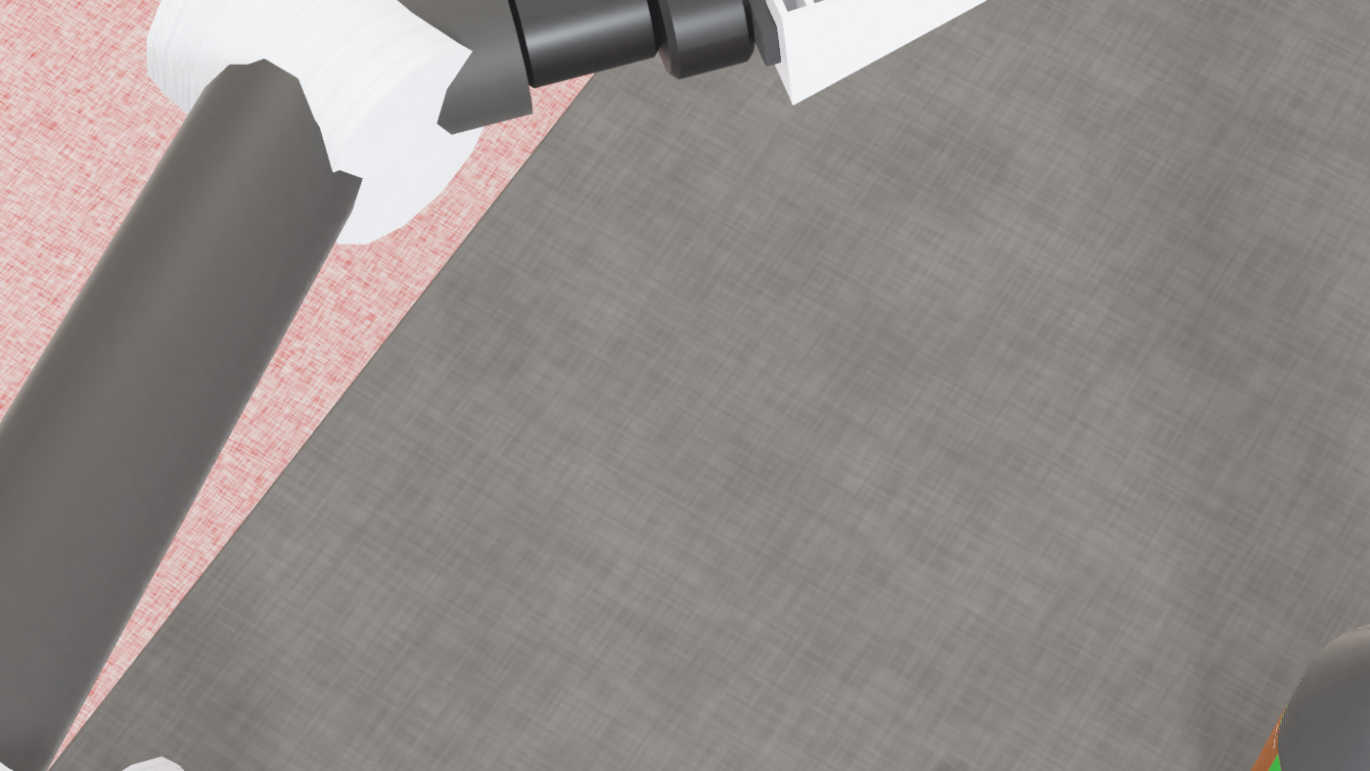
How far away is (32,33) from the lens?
2.23 metres

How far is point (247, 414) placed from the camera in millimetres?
2069

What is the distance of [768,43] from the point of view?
952mm

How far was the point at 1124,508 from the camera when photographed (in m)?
1.22

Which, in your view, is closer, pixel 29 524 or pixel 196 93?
pixel 29 524

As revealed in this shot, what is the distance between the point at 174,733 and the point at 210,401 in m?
0.34

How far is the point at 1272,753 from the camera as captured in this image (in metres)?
1.01

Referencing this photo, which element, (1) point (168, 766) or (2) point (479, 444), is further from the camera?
(2) point (479, 444)

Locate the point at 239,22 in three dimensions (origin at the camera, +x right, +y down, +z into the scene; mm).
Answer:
(-155, -127, 939)

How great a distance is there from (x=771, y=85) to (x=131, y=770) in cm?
49.3

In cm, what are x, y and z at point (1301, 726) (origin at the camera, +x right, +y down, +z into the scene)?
(22.2, 12.3, 96.9)

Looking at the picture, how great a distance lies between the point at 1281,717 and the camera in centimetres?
101.2

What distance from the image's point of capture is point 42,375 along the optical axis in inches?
33.83

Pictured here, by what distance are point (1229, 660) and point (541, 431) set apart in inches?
12.78

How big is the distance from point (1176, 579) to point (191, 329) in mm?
513

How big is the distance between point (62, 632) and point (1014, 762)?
488mm

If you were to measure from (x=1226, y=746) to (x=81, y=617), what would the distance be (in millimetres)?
549

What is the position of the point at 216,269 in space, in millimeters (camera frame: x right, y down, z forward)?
(-153, -38, 883)

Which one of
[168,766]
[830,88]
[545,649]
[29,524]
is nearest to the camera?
[29,524]

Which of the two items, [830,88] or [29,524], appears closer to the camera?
[29,524]

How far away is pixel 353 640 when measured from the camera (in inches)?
46.72

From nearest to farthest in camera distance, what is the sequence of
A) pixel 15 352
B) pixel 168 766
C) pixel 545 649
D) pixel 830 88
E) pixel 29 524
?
pixel 29 524 < pixel 168 766 < pixel 545 649 < pixel 830 88 < pixel 15 352

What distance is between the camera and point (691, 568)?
120.3 cm
